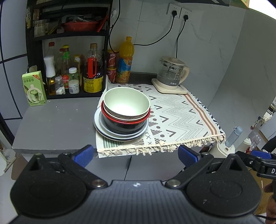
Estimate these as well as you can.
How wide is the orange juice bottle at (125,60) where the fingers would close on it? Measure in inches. 2.8
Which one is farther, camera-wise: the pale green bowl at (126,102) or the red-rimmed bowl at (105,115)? pale green bowl
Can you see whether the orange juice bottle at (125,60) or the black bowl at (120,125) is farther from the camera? orange juice bottle
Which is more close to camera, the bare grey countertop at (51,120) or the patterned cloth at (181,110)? bare grey countertop
